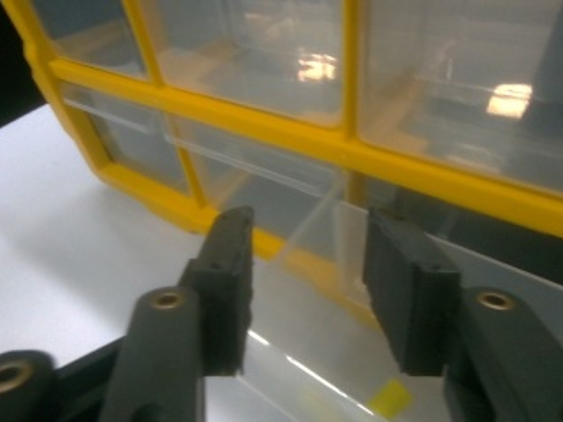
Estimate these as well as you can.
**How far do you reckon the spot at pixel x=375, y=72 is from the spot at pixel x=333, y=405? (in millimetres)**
109 millimetres

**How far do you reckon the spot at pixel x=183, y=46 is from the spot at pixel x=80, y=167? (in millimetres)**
251 millimetres

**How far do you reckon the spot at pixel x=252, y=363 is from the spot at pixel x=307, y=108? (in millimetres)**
106 millimetres

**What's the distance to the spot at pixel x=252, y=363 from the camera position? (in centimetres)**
11.2 centimetres

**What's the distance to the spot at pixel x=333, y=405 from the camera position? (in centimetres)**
10.3 centimetres

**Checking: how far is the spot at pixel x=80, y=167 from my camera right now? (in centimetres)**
38.2 centimetres

